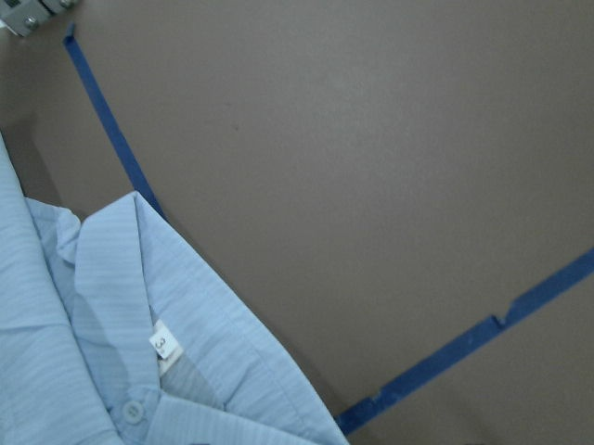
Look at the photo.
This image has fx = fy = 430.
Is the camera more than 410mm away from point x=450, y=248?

no

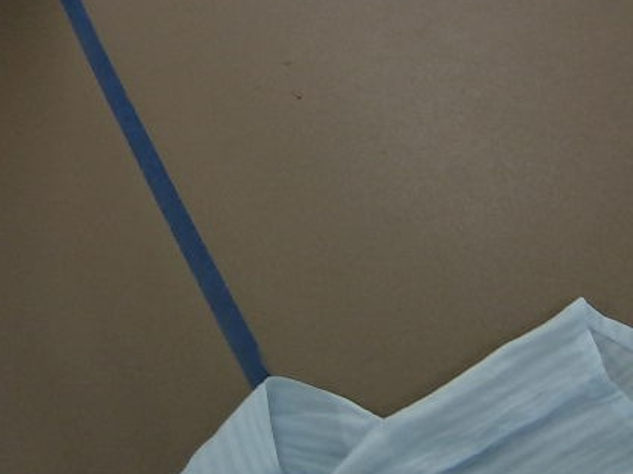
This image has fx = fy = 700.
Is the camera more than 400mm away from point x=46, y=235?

no

